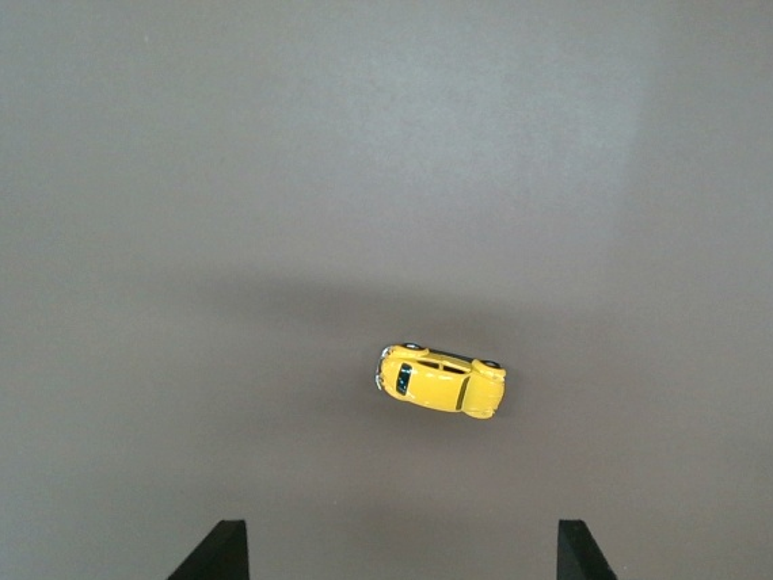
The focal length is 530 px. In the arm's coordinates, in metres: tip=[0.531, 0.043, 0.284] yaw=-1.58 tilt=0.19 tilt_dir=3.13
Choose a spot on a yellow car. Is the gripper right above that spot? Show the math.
Yellow car: at (429, 378)
Where the gripper would land: (424, 309)
Gap right in the image ≈ 0.003 m
Gap up in the image ≈ -0.048 m
Image right, in the arm's axes = (cos(yaw), sin(yaw)) = (cos(-1.58), sin(-1.58)) = (-0.009, -1.000)
Image up, in the arm's axes = (-sin(yaw), cos(yaw)) = (1.000, -0.009)
Move = gap right × image right + gap up × image up = 0.003 × (-0.009, -1.000) + (-0.048) × (1.000, -0.009) = (-0.048, -0.003) m
Goal = tip + move = (0.531, 0.043) + (-0.048, -0.003) = (0.483, 0.040) m
Length of the move = √((-0.048)² + (-0.003)²) = 0.048 m
Lined up (within 0.02 m)? 0.048 ≥ 0.02, so no
